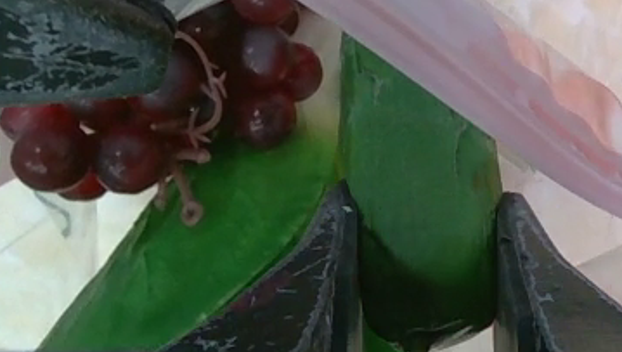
Point (12,300) — depth? 39.7 cm.
Quick one: depth of point (447,162)? 12.8 cm.
What's the depth to point (63,167)? 21.9 cm.
What distance is there between point (447,162) and point (362,311)? 4.6 cm.
What is the depth value of point (362,311)? 8.9 cm.
Estimate depth: point (6,39). 7.3 cm.
Point (442,208) — depth? 12.4 cm.
